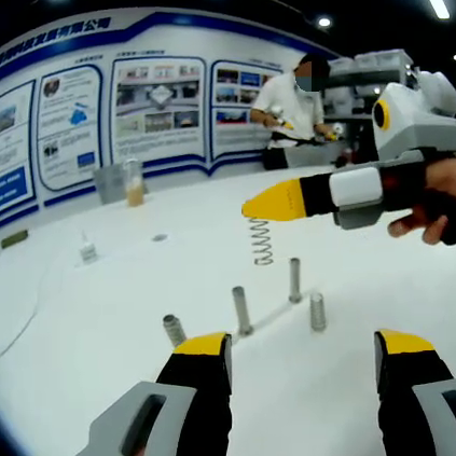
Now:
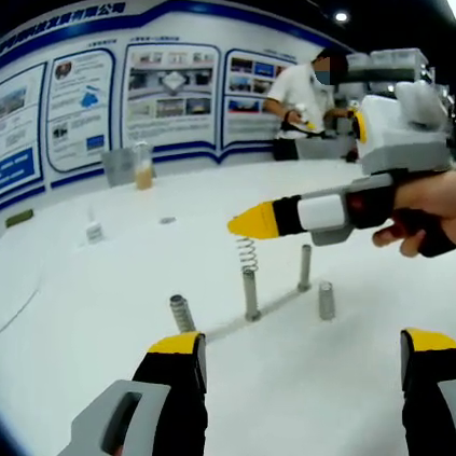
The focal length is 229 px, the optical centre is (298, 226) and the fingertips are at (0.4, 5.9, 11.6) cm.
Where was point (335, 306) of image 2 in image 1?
[326, 317]
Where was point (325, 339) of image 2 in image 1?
[317, 348]
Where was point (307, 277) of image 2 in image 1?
[298, 290]
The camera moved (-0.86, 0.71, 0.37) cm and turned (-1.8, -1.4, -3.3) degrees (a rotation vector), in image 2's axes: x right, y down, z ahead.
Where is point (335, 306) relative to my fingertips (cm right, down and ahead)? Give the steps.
Match in image 1: (326, 317)
Lens distortion: small
With the camera's turn undone = (326, 317) rotated by (1.8, 1.4, 3.3) degrees = (326, 311)
Shift in x = 326 - 335 = -9 px, too small to triangulate
Depth ≈ 24.7 cm
Right of the camera ≈ 4.1 cm
Down from the camera ≈ 9.2 cm
Offset = (right, down, depth) - fingertips = (4.1, 9.2, 24.7) - (0.4, 5.9, 11.6) = (3.7, 3.3, 13.1) cm
Between the fingers? no
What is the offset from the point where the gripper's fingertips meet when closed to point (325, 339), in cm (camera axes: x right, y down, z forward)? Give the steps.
Match in image 1: (317, 348)
Lens distortion: too large to triangulate
Depth ≈ 20.4 cm
Right of the camera ≈ 2.6 cm
Down from the camera ≈ 11.0 cm
Offset = (right, down, depth) - fingertips = (2.6, 11.0, 20.4) - (0.4, 5.9, 11.6) = (2.2, 5.1, 8.8) cm
Between the fingers? no
